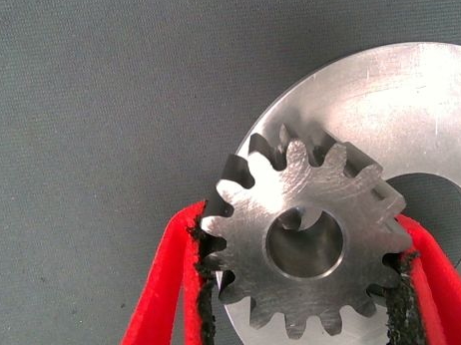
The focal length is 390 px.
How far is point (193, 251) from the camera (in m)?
0.079
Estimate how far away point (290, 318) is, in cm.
7.9
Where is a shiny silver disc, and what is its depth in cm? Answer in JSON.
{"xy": [417, 104], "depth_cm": 12.2}
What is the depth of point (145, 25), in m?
0.120
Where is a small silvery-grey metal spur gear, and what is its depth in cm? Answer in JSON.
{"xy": [311, 228], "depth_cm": 9.4}
